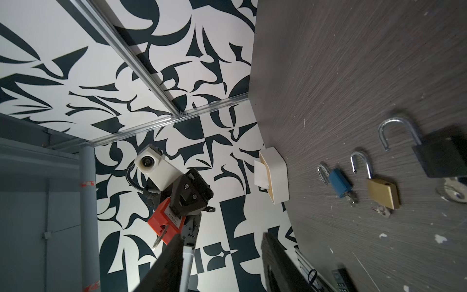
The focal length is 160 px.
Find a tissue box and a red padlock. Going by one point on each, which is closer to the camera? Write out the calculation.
Tissue box: pixel (271, 158), depth ≈ 57.9 cm
Red padlock: pixel (163, 218), depth ≈ 19.1 cm
Comparison: 19.1 < 57.9
Closer: red padlock
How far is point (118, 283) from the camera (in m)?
0.770
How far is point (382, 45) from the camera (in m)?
0.163
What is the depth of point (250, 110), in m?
0.918
